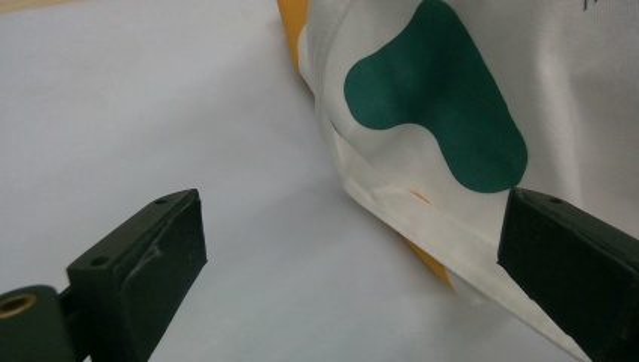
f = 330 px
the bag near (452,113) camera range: 18.0cm
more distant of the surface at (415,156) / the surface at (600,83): the surface at (415,156)
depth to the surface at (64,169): 20.6cm
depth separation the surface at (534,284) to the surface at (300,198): 13.9cm
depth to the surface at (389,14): 19.2cm
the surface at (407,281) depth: 20.4cm
